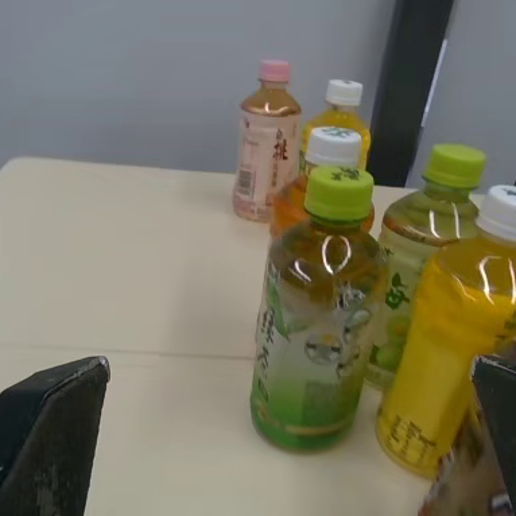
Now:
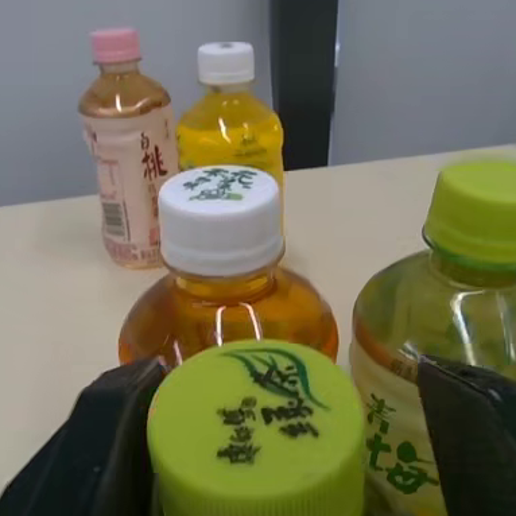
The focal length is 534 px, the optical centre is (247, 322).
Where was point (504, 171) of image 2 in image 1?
[461, 150]
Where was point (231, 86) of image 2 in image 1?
[344, 107]
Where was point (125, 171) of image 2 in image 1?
[262, 151]
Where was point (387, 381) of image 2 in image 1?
[393, 239]
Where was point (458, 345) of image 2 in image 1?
[427, 223]
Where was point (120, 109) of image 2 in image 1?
[268, 111]
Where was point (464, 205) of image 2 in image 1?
[438, 158]
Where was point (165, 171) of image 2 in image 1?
[286, 157]
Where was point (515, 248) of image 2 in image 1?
[456, 180]
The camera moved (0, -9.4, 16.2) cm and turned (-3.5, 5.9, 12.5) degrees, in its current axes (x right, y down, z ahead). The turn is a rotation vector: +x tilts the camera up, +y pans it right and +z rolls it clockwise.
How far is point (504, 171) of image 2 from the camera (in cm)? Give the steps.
Match in image 1: (461, 150)
Lens distortion: small
With the camera's turn undone = (461, 150) rotated by (3.5, -5.9, -12.5) degrees = (359, 83)
Parallax in x = 359 - 504 = -145 px
Pixels from centre = 359 - 247 = 112 px
Depth = (focal length * move right - pixels from centre * move ahead) / parallax = (534 * 0 - 112 * 16.2) / (-145) = (0 - 1814.4) / (-145) = -1814.4 / (-145) = 12.5 cm
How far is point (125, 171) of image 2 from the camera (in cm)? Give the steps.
Match in image 1: (262, 151)
Lens distortion: small
With the camera's turn undone = (262, 151) rotated by (3.5, -5.9, -12.5) degrees = (165, 120)
Parallax in y = 120 - 171 = -51 px
Pixels from centre = 120 - 322 = -202 px
Depth = (focal length * move down - pixels from centre * move ahead) / parallax = (534 * (-9.4) - (-202) * 16.2) / (-51) = (-5019.6 - (-3272.4)) / (-51) = -1747.2 / (-51) = 34.3 cm
